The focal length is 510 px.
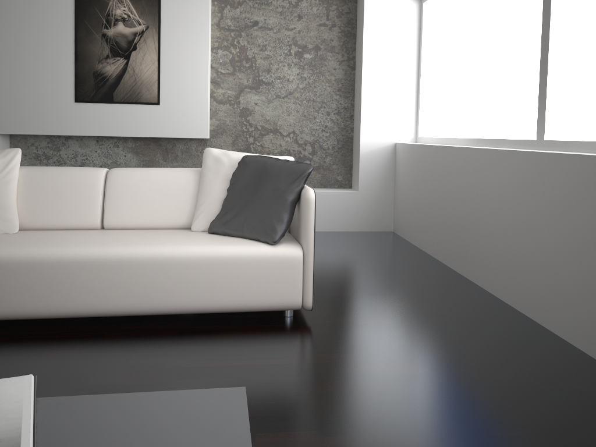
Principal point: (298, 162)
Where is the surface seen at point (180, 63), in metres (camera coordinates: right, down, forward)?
(-1.07, -0.90, 4.70)

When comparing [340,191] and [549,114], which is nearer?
[549,114]

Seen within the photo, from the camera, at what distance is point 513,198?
2.86 meters

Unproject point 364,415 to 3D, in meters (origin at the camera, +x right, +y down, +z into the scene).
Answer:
(0.22, 0.85, 1.71)

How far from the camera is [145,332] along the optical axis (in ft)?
7.76

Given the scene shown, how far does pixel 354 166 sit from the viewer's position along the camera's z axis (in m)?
5.16

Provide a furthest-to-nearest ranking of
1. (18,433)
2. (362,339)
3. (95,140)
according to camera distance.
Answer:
1. (95,140)
2. (362,339)
3. (18,433)

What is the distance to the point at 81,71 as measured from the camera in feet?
15.1

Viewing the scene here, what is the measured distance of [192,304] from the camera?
2.43 metres

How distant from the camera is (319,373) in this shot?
200cm

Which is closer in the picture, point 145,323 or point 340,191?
point 145,323

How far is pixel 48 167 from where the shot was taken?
2965 millimetres

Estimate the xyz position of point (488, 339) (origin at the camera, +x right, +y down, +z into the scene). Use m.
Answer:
(0.89, 0.82, 2.38)

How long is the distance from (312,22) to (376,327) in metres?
3.41

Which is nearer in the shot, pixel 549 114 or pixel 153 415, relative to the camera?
pixel 153 415

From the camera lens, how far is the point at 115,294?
2367mm

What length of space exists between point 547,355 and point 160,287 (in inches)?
69.0

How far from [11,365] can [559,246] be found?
2443 mm

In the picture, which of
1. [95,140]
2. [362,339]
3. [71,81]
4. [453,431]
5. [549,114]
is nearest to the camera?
[453,431]

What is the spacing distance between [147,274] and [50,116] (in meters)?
2.83

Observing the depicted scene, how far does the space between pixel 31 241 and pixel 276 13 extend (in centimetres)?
334

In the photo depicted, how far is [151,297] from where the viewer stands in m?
2.39

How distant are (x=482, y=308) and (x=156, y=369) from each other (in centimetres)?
176
